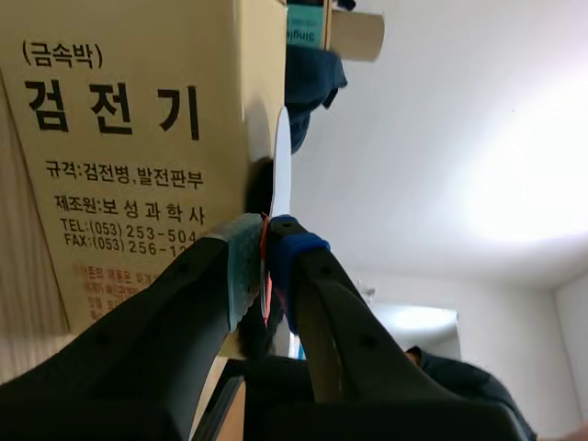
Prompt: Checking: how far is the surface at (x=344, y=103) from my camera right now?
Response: 127.5cm.

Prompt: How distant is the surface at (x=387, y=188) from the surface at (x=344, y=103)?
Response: 55.5cm.

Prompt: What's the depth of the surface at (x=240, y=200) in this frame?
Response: 15.1cm.

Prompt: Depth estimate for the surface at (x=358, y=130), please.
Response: 138.8cm.

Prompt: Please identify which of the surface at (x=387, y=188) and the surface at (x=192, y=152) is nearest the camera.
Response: The surface at (x=192, y=152).

